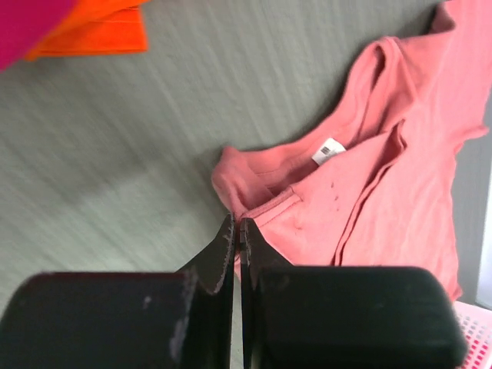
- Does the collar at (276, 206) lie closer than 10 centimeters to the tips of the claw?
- Yep.
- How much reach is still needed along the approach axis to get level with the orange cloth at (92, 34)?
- Approx. 0.051 meters.
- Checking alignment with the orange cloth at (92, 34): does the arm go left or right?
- Left.
